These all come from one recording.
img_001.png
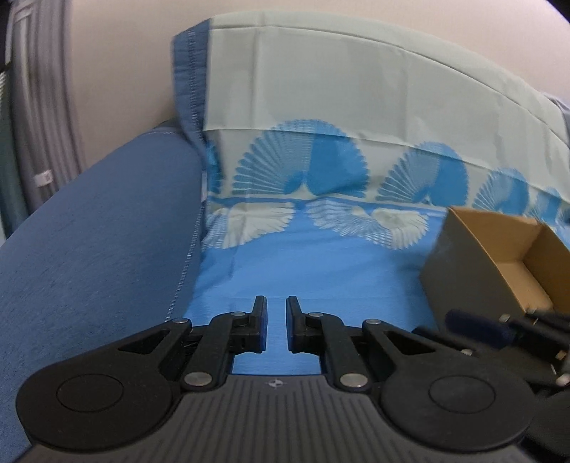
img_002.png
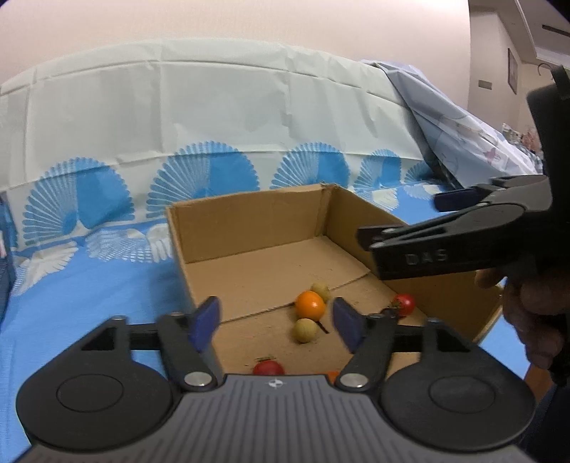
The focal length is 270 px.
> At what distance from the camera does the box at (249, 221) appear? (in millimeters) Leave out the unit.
410
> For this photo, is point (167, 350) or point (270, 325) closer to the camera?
point (167, 350)
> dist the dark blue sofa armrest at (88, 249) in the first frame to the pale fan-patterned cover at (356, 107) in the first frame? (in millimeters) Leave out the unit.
500
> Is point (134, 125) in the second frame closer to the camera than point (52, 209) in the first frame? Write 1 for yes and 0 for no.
0
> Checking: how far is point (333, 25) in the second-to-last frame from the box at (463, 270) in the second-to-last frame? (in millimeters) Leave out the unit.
497
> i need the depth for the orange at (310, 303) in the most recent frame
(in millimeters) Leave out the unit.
310
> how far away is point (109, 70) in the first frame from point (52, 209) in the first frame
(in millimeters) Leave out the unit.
594
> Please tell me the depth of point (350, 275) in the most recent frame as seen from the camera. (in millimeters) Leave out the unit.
393
